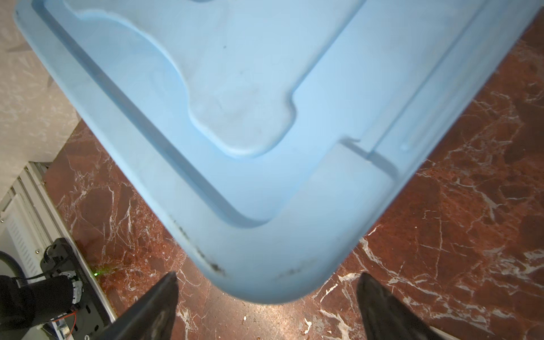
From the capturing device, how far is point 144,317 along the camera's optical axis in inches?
2.70

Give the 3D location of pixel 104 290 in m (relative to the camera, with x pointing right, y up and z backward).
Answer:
(-0.293, -0.204, -0.351)

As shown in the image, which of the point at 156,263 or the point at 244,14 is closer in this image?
the point at 244,14

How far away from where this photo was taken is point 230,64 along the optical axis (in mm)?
98

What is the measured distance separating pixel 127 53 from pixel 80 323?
0.470 meters

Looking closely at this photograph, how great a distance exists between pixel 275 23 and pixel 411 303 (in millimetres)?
302

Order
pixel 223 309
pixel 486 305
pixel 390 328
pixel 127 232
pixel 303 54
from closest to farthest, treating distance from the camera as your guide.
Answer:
pixel 390 328
pixel 303 54
pixel 486 305
pixel 223 309
pixel 127 232

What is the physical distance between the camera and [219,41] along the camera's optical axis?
10.2 cm

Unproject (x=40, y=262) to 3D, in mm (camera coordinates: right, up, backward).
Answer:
(-462, -176, -394)

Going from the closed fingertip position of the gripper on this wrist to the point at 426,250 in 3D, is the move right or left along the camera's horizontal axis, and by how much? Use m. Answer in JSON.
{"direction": "right", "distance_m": 0.194}

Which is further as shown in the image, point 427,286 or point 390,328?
point 427,286

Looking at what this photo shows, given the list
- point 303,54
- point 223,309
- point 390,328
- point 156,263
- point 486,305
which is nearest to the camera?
point 390,328

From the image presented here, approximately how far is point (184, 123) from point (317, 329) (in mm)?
284

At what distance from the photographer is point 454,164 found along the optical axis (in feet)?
0.760

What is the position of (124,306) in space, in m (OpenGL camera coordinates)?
(-0.245, -0.221, -0.334)

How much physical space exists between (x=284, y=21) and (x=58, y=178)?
0.582 metres

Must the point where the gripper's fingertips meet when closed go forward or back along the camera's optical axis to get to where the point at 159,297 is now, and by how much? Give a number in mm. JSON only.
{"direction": "back", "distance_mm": 18}

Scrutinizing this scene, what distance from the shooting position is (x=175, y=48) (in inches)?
4.22

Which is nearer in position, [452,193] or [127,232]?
[452,193]

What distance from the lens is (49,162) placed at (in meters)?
0.495

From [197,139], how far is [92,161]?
0.454 metres

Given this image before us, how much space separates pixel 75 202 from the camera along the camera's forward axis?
40.3cm

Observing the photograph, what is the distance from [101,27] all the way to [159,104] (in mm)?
70

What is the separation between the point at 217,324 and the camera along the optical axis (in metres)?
0.284

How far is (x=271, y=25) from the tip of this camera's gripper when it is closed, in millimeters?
119

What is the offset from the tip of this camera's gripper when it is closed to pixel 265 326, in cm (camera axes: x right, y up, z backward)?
(0.1, -15.2, -17.2)

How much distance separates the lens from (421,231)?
232mm
